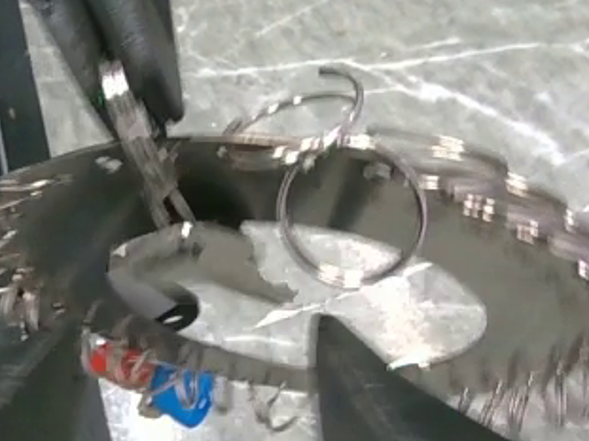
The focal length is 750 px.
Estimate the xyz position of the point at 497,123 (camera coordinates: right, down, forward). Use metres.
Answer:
(0.127, -0.061, 0.488)

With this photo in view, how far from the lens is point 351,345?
123mm

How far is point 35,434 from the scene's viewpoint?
111 mm

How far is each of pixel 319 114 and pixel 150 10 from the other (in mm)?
399

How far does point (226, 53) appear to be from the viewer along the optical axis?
541mm

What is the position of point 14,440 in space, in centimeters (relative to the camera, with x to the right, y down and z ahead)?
(-3.9, 3.1, 10.0)

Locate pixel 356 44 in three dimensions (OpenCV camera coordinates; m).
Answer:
(0.042, -0.123, 0.530)

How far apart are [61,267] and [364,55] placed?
1.327 feet

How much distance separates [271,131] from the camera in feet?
1.660

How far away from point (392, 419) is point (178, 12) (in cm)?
51.7

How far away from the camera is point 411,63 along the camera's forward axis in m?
0.517

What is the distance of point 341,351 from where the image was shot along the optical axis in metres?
0.121

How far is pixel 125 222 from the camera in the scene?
14.7cm

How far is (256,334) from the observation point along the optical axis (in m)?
0.443

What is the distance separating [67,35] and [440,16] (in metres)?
0.458

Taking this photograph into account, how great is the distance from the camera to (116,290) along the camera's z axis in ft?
0.507
